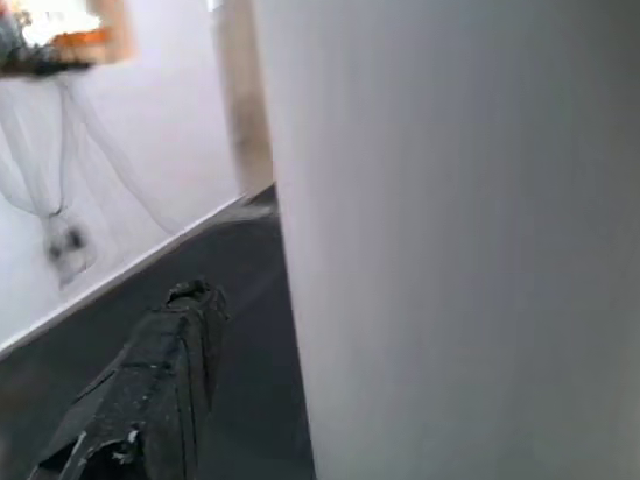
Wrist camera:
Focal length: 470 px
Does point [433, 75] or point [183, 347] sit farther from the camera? point [183, 347]
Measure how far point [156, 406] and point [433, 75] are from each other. approx. 5.6 centimeters
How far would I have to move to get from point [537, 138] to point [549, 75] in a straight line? approx. 0.5 centimeters
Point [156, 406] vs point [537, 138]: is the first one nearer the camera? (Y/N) N
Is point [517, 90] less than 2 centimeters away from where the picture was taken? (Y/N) N
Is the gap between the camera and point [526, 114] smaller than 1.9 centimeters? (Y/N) N
